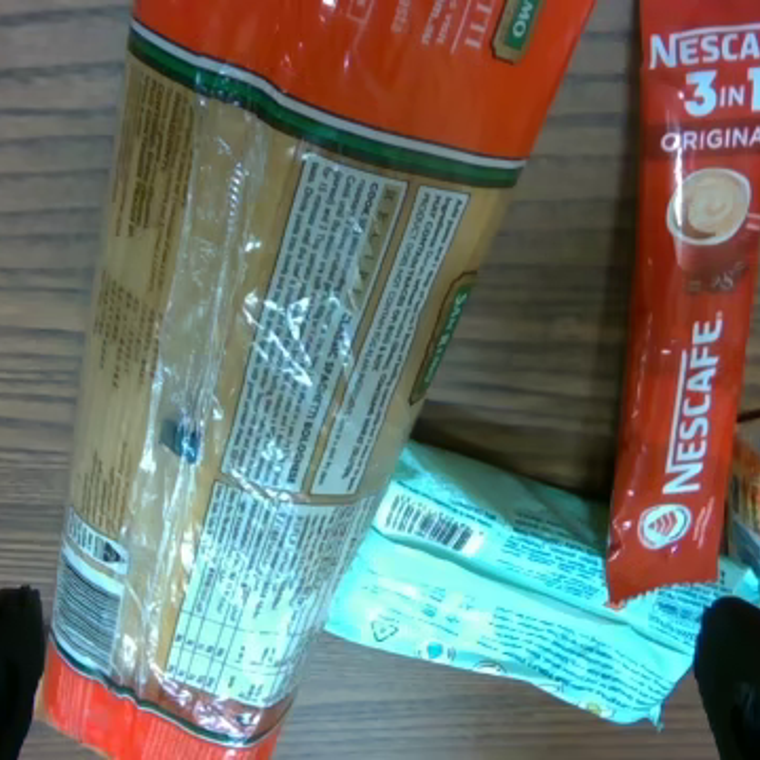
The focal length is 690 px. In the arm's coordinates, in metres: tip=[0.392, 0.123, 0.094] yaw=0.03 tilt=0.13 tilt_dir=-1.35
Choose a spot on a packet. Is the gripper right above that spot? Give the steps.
Packet: pixel (712, 43)
Where the gripper would land: (366, 391)
Offset right in the picture ~ 0.071 m
Offset up in the picture ~ 0.064 m
Picture right, in the arm's axes = (cos(yaw), sin(yaw)) = (cos(0.03), sin(0.03)) = (1.000, 0.030)
Picture up, in the arm's axes = (-sin(yaw), cos(yaw)) = (-0.030, 1.000)
Move = offset right * picture right + offset up * picture up = 0.071 * (1.000, 0.030) + 0.064 * (-0.030, 1.000) = (0.069, 0.066) m
New position = tip + move = (0.392, 0.123) + (0.069, 0.066) = (0.461, 0.189) m
Length of the move = sqrt(0.069**2 + 0.066**2) = 0.095 m
Lined up (within 0.02 m)? 0.095 >= 0.02, so no
